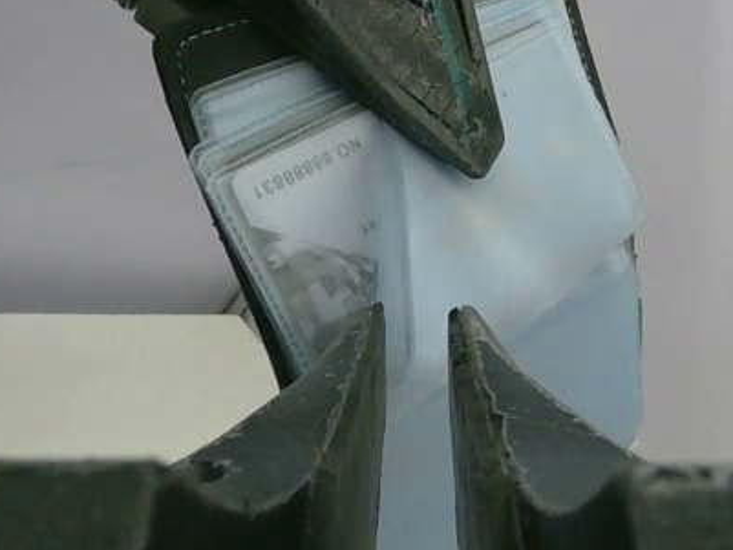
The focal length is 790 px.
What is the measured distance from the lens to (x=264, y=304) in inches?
6.22

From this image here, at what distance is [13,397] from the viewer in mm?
663

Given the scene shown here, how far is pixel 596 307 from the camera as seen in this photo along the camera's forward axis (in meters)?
0.191

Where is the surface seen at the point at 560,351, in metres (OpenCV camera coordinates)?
(0.047, 0.018, 0.188)

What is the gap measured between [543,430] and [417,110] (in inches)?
3.43

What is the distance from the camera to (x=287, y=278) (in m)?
0.157

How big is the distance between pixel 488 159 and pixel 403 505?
7.6 cm

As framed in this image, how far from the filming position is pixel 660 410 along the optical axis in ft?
2.422

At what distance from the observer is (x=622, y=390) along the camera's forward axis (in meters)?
0.200

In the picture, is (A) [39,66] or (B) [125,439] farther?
(B) [125,439]

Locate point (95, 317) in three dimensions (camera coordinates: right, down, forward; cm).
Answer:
(-26.9, 4.1, 81.5)

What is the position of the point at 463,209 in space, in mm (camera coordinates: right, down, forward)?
(21, -14, 170)

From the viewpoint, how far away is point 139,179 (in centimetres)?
77.5

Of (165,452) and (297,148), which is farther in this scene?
(165,452)

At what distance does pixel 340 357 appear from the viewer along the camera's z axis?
116 millimetres

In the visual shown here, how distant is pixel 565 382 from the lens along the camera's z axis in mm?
190

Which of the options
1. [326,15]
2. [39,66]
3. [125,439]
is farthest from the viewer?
[125,439]

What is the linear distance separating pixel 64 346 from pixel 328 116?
0.653 metres

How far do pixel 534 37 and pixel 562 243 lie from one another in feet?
0.160

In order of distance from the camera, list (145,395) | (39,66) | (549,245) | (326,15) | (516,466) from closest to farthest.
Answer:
(516,466)
(326,15)
(549,245)
(39,66)
(145,395)

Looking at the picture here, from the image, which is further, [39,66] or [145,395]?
[145,395]

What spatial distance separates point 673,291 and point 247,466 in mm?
723

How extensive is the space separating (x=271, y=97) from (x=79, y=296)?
0.729m
